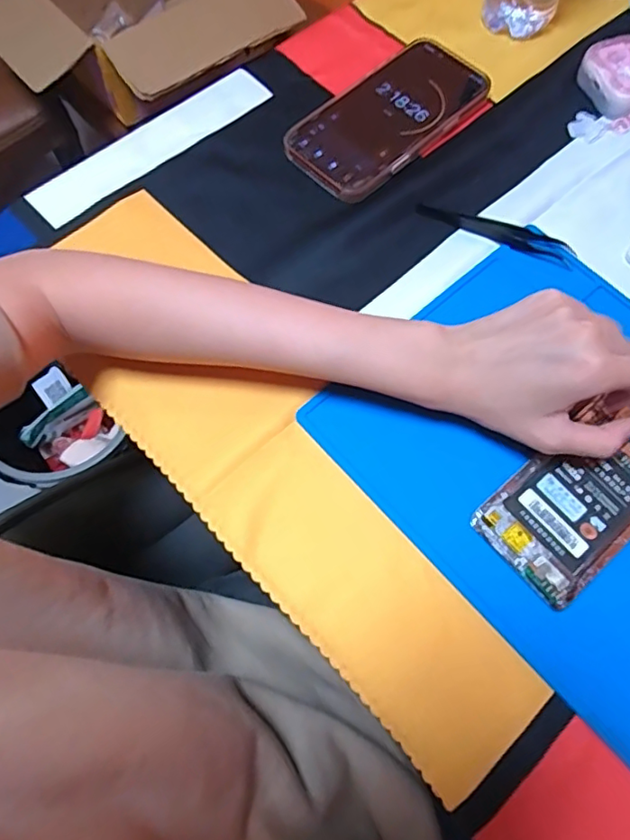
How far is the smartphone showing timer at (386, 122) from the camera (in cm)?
44.0
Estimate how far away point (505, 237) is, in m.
0.399
